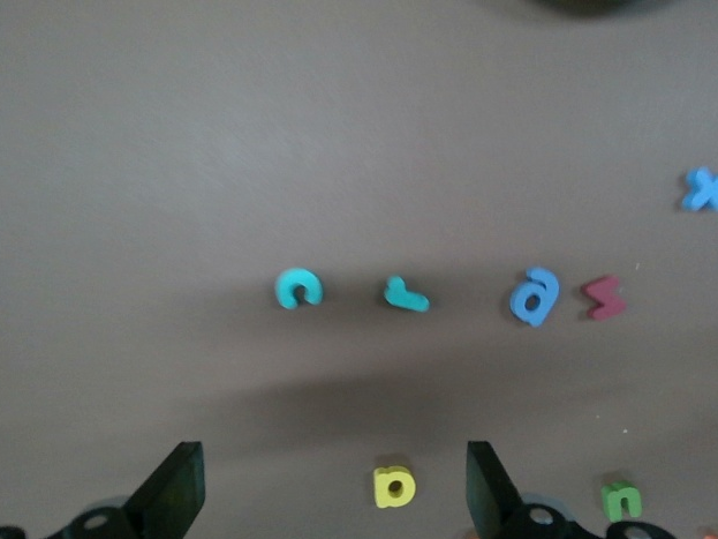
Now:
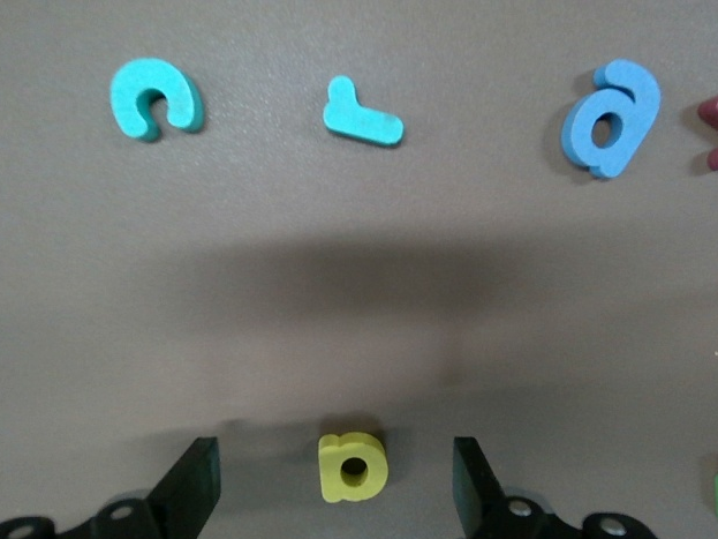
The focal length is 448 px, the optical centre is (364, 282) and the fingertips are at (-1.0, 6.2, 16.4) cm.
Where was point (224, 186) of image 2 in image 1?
[329, 334]
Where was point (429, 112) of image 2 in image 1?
[442, 294]
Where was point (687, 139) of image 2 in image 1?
[574, 303]
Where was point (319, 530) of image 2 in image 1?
[373, 525]
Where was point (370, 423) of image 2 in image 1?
[404, 460]
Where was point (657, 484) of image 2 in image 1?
[568, 493]
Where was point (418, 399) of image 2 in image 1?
[432, 446]
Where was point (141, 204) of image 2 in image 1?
[284, 343]
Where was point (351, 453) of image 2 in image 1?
[394, 478]
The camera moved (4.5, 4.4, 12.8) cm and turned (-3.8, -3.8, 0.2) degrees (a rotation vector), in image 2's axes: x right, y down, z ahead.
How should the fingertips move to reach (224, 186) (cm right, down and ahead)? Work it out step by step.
In image 1: (329, 334)
Lens distortion: small
Corrected for the turn = (329, 334) rotated by (3.8, 3.8, -0.2) degrees = (359, 304)
Parallax in x = 359 − 224 = 135 px
Pixels from centre = 359 − 364 = -5 px
Depth = (focal length × move right − pixels from centre × move ahead) ÷ parallax = (448 × 4.5 − (-5) × 12.8) ÷ 135 = (2016 − (-64)) ÷ 135 = 2080 ÷ 135 = 15.4 cm
Right of the camera = (x − centre x) × depth ÷ focal length = (224 − 364) × 15.4 ÷ 448 = -4.8 cm
Down from the camera = (y − centre y) × depth ÷ focal length = (186 − 282) × 15.4 ÷ 448 = -3.3 cm
From the fingertips = (right, down, depth) − fingertips = (-4.8, -3.3, 15.4) − (-1.0, 6.2, 16.4) = (-3.8, -9.5, -1.0) cm
Between the fingers? no
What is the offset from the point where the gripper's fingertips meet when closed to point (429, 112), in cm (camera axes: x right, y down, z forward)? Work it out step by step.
In image 1: (442, 294)
Lens distortion: small
Corrected for the turn = (442, 294) rotated by (3.8, 3.8, -0.2) degrees = (473, 264)
Parallax in y = 264 − 112 = 152 px
Pixels from centre = 264 − 282 = -18 px
Depth = (focal length × move down − pixels from centre × move ahead) ÷ parallax = (448 × 4.4 − (-18) × 12.8) ÷ 152 = (1971.2 − (-230.4)) ÷ 152 = 2201.6 ÷ 152 = 14.5 cm
Right of the camera = (x − centre x) × depth ÷ focal length = (429 − 364) × 14.5 ÷ 448 = 2.1 cm
Down from the camera = (y − centre y) × depth ÷ focal length = (112 − 282) × 14.5 ÷ 448 = -5.5 cm
From the fingertips = (right, down, depth) − fingertips = (2.1, -5.5, 14.5) − (-1.0, 6.2, 16.4) = (3.1, -11.7, -1.9) cm
Between the fingers? no
